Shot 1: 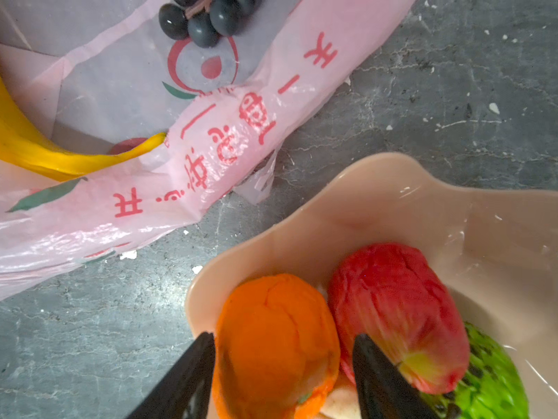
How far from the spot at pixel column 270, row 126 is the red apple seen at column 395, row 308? 3.7 inches.
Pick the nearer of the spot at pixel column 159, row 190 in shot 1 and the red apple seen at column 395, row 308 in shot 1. The red apple seen at column 395, row 308 in shot 1.
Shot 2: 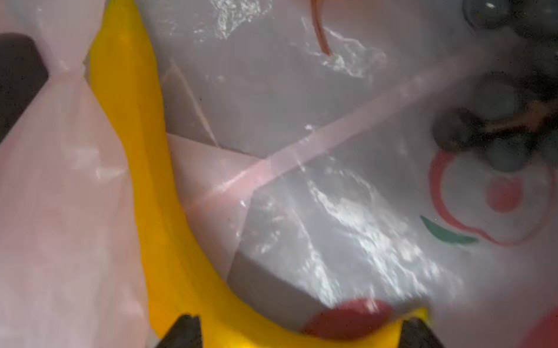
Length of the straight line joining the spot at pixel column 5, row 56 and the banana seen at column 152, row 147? 2.6 inches.
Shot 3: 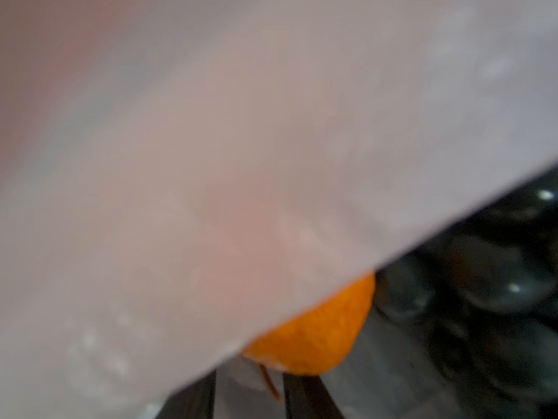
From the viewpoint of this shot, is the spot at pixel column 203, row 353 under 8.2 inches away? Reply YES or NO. YES.
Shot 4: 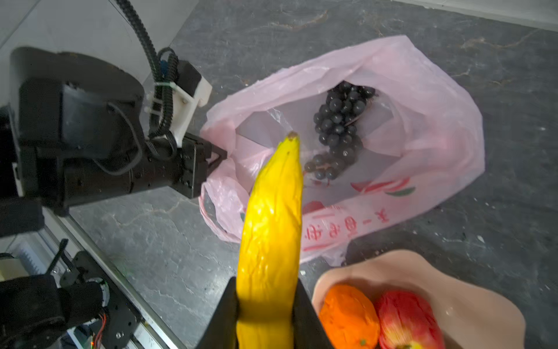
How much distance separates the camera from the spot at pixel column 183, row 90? 9.0 inches.
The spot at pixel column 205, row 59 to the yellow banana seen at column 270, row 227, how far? 19.7 inches.
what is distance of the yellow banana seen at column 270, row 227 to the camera 3.1 inches.
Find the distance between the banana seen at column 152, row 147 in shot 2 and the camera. 6.8 inches.
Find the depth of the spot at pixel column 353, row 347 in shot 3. 4.0 inches.
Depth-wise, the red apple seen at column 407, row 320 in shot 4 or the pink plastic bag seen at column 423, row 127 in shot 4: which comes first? The red apple.
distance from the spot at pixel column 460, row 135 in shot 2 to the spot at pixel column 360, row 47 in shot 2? 2.2 inches.
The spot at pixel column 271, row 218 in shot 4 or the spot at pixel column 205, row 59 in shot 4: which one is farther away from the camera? The spot at pixel column 205, row 59 in shot 4.
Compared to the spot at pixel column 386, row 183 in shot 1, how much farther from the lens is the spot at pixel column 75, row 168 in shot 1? 1.4 inches.
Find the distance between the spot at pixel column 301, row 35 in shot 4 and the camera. 16.4 inches.
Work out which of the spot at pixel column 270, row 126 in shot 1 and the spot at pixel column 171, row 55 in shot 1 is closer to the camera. The spot at pixel column 270, row 126 in shot 1.
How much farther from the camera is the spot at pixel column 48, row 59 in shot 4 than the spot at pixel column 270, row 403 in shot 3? 1.2 inches.
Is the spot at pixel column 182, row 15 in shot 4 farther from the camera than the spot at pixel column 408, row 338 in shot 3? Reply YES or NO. YES.
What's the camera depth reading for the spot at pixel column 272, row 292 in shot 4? 2.9 inches.
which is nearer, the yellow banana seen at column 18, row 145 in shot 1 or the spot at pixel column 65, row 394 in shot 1 The yellow banana seen at column 18, row 145 in shot 1.
